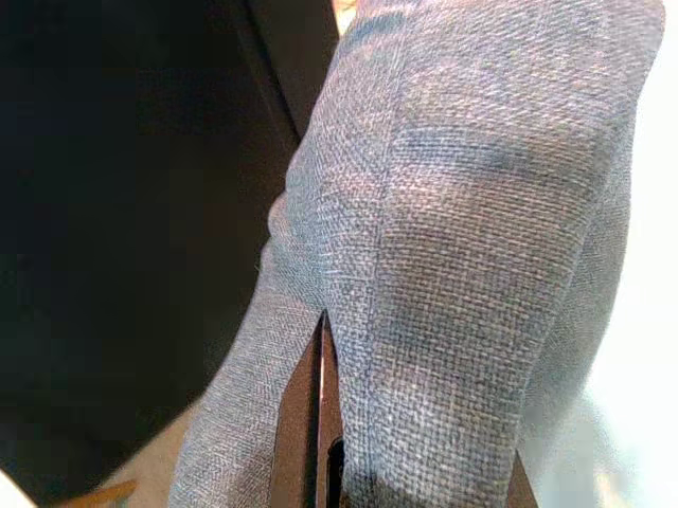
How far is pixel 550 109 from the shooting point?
75mm

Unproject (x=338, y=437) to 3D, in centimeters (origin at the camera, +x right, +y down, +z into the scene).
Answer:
(0.0, 3.1, 7.1)

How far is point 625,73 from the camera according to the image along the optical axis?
81 mm

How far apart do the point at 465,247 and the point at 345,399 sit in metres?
0.032

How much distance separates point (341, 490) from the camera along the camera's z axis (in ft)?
0.226

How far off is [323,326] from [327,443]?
22 millimetres

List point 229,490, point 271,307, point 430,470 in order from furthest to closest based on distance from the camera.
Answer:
1. point 271,307
2. point 229,490
3. point 430,470

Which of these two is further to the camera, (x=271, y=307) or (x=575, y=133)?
(x=271, y=307)

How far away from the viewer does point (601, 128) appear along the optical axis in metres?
0.076

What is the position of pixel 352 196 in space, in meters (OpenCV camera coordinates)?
(0.002, -0.010, 0.082)

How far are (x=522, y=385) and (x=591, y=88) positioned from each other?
54 millimetres

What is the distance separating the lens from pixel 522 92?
7.6cm

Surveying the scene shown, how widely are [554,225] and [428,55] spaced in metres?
0.041

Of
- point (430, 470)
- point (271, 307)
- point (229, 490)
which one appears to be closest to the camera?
point (430, 470)

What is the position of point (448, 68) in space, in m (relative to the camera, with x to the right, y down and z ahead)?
(0.021, -0.034, 0.081)

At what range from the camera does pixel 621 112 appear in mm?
79

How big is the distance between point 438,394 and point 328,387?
0.019 meters

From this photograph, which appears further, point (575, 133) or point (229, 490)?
point (229, 490)

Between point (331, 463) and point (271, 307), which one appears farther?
point (271, 307)

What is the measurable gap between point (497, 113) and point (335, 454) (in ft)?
0.209

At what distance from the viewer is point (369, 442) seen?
0.220 feet

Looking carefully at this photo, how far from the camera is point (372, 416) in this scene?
2.65 inches

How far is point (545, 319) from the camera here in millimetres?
69
